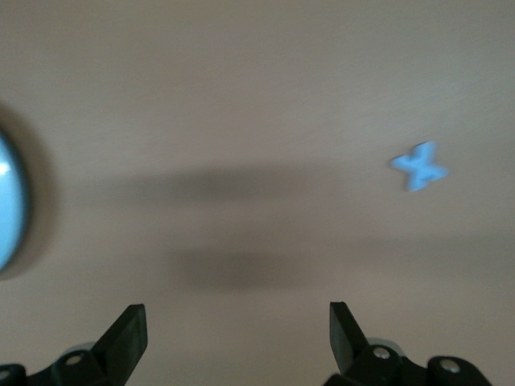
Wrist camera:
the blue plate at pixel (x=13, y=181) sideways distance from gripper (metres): 0.226 left
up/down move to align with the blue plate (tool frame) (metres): 0.056 up
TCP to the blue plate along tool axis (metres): 0.144
